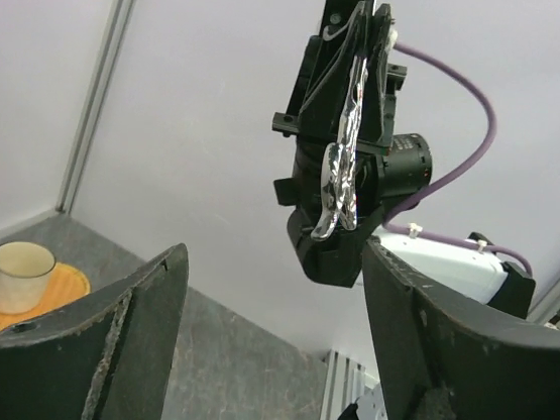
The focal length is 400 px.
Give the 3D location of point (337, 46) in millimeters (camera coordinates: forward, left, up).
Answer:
(254, -37, 106)

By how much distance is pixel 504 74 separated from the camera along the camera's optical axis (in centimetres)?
69.1

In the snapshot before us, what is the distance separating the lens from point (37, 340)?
62mm

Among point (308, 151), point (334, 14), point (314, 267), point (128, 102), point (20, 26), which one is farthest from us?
point (128, 102)

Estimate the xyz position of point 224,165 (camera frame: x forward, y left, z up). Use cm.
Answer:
(84.8, 11.9, 9.7)

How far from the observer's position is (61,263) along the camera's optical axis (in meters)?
0.782

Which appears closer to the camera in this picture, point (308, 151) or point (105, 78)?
point (308, 151)

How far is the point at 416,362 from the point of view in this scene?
9.2 centimetres

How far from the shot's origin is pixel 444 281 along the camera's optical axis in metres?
0.414

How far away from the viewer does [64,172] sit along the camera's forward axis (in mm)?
908

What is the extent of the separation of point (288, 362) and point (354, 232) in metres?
0.566

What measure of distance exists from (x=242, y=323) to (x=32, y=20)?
0.687m

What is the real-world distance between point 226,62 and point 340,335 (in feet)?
2.138

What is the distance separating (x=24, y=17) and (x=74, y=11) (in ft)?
0.343

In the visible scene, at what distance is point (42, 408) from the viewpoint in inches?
2.39

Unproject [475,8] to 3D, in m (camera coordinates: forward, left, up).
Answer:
(0.669, -0.337, 0.347)

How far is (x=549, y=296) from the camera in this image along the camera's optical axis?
2.611 feet

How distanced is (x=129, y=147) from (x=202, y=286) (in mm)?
360

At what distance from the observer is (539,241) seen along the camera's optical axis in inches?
30.39

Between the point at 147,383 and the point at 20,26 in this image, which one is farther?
the point at 20,26

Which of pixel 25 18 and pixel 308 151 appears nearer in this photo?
pixel 308 151

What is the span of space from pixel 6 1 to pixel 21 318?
48.5 cm

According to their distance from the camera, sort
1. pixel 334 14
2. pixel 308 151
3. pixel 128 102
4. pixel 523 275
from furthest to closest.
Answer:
1. pixel 128 102
2. pixel 523 275
3. pixel 334 14
4. pixel 308 151
